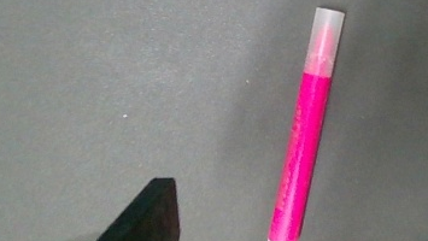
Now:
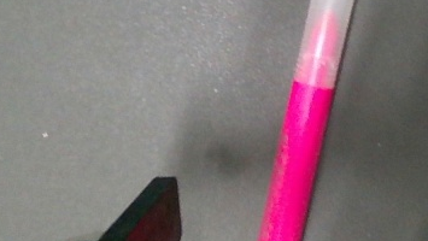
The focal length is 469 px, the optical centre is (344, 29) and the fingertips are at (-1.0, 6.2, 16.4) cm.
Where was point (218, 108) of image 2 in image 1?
[249, 93]
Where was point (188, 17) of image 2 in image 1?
[227, 30]
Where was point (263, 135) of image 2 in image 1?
[281, 110]
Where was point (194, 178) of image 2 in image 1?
[231, 142]
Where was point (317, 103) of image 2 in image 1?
[320, 87]
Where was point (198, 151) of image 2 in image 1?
[234, 124]
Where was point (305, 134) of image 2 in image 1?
[312, 108]
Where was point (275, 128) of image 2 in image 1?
[290, 105]
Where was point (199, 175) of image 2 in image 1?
[234, 139]
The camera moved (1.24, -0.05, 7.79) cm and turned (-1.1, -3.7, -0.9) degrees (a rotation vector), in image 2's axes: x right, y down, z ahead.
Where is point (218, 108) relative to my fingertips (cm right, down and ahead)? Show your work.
Same point in image 1: (249, 93)
Lens distortion: small
Corrected for the turn = (249, 93) rotated by (1.1, 3.7, 0.9) degrees = (279, 82)
Parallax in x = 279 - 218 = 61 px
Pixels from centre = 279 - 344 = -65 px
Depth = (focal length * move right - pixels from centre * move ahead) / parallax = (469 * 1.24 - (-65) * 7.79) / 61 = (581.56 - (-506.35)) / 61 = 1087.91 / 61 = 17.8 cm
Right of the camera = (x - centre x) * depth / focal length = (218 - 344) * 17.8 / 469 = -4.8 cm
Down from the camera = (y - centre y) * depth / focal length = (108 - 29) * 17.8 / 469 = 3.0 cm
From the fingertips = (right, down, depth) - fingertips = (-4.8, 3.0, 17.8) - (-1.0, 6.2, 16.4) = (-3.8, -3.2, 1.4) cm
Between the fingers? no
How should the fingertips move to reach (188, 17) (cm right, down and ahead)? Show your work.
Same point in image 1: (227, 30)
Lens distortion: small
Corrected for the turn = (227, 30) rotated by (1.1, 3.7, 0.9) degrees = (259, 19)
Parallax in x = 259 - 188 = 71 px
Pixels from centre = 259 - 344 = -85 px
Depth = (focal length * move right - pixels from centre * move ahead) / parallax = (469 * 1.24 - (-85) * 7.79) / 71 = (581.56 - (-662.15)) / 71 = 1243.71 / 71 = 17.5 cm
Right of the camera = (x - centre x) * depth / focal length = (188 - 344) * 17.5 / 469 = -5.8 cm
Down from the camera = (y - centre y) * depth / focal length = (17 - 29) * 17.5 / 469 = -0.4 cm
From the fingertips = (right, down, depth) - fingertips = (-5.8, -0.4, 17.5) - (-1.0, 6.2, 16.4) = (-4.8, -6.6, 1.1) cm
Between the fingers? no
